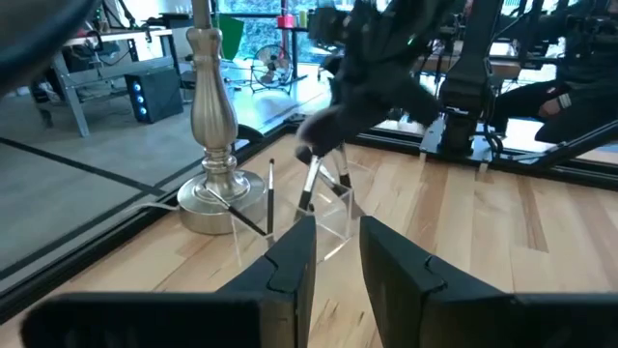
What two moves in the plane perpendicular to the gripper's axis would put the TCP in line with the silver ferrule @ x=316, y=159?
0.2 in to the left, then 2.2 in down
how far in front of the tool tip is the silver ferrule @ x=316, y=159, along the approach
10.7 in
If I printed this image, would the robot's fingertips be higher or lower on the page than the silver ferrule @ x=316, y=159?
lower
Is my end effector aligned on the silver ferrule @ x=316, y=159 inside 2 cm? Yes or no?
no
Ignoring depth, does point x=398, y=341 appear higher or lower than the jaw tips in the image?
lower
